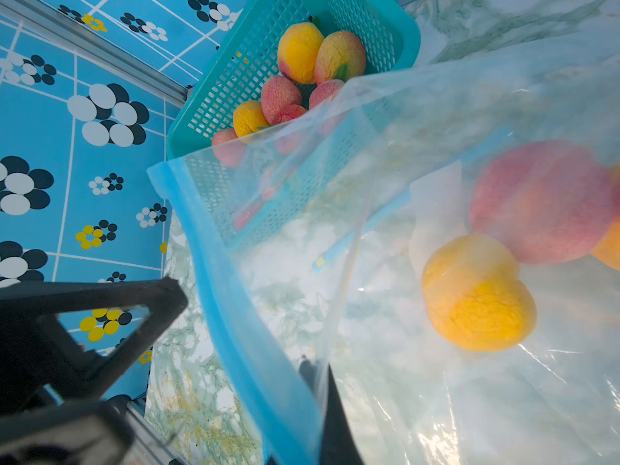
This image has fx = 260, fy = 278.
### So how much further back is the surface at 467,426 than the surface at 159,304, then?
5.1 inches

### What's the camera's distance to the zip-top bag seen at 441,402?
10.6 inches

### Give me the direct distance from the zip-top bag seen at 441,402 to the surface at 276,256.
9.6 inches

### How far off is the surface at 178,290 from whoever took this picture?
5.0 inches

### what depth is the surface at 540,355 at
9.1 inches

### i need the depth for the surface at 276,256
14.6 inches

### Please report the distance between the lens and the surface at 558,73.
9.7 inches

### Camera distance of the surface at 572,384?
8.7 inches

